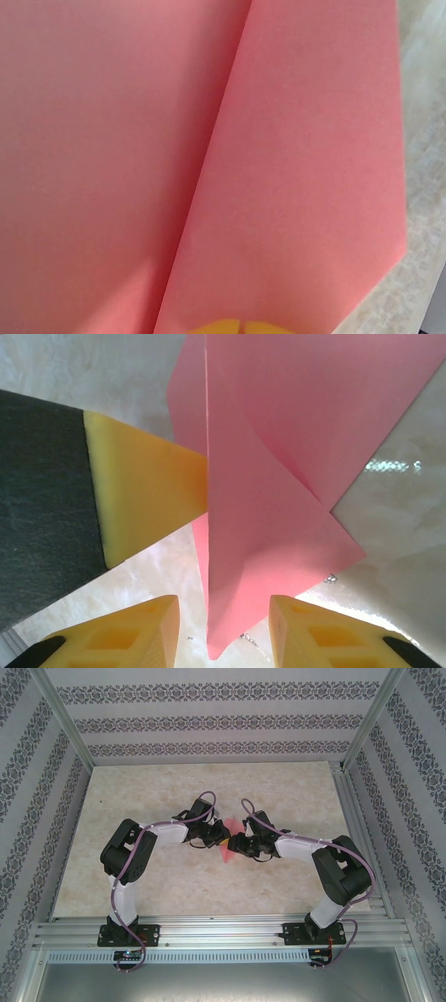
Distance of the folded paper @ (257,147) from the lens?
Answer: about 9.0 cm
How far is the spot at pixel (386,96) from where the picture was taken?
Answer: about 8.6 cm
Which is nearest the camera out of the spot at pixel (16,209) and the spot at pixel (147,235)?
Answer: the spot at pixel (16,209)
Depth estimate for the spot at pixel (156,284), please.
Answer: about 10.5 cm
